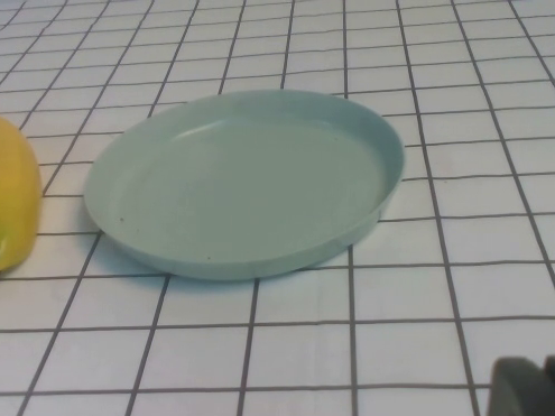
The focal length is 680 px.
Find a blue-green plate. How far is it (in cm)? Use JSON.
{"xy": [247, 185], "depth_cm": 41.6}
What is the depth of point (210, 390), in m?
0.299
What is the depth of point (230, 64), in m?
0.569
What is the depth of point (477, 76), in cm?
51.2
